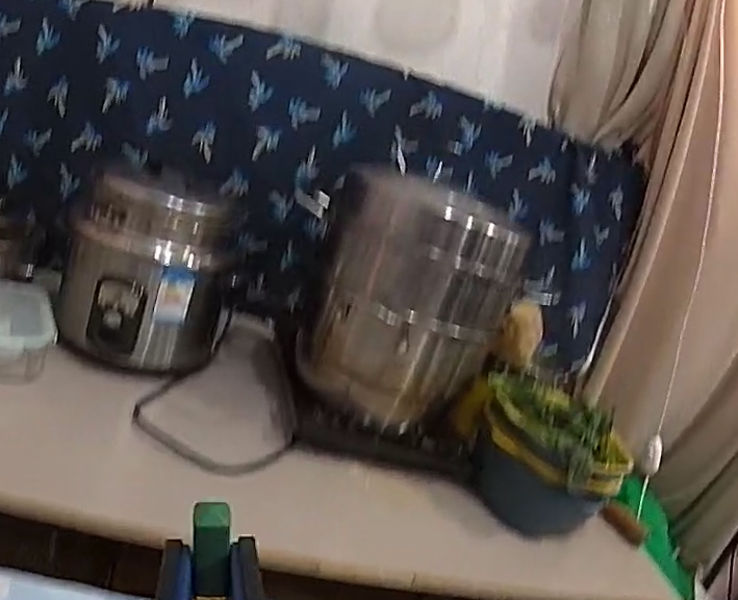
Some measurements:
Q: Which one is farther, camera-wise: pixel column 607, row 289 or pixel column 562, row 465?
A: Pixel column 607, row 289
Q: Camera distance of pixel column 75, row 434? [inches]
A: Roughly 25.9 inches
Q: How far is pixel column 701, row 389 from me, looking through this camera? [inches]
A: Roughly 48.6 inches
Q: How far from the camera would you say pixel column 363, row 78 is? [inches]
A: Roughly 41.3 inches
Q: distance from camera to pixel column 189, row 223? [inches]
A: Roughly 31.7 inches
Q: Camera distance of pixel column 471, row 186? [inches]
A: Roughly 45.9 inches
